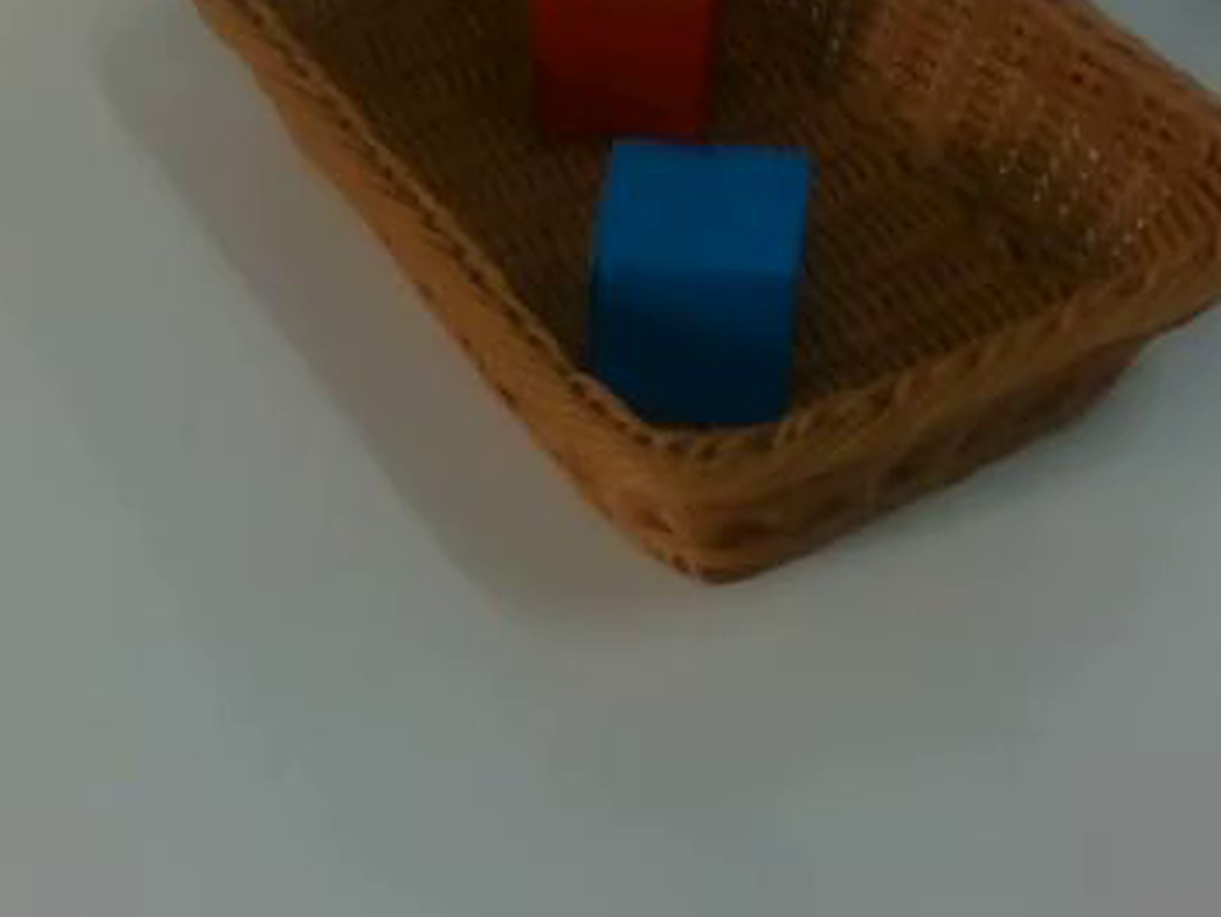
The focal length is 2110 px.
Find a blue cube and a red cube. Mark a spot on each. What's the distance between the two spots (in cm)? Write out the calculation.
Blue cube: at (700, 278), depth ≈ 49.8 cm
Red cube: at (627, 8), depth ≈ 57.2 cm
Difference across the image ≈ 8.5 cm
Depth difference = 57.2 − 49.8 = 7.4 cm
Total distance = √(difference across the image² + depth difference²) = √(8.5² + 7.4²) = 11.3 cm
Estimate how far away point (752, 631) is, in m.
0.505
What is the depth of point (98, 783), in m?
0.481
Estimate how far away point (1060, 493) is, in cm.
53.1
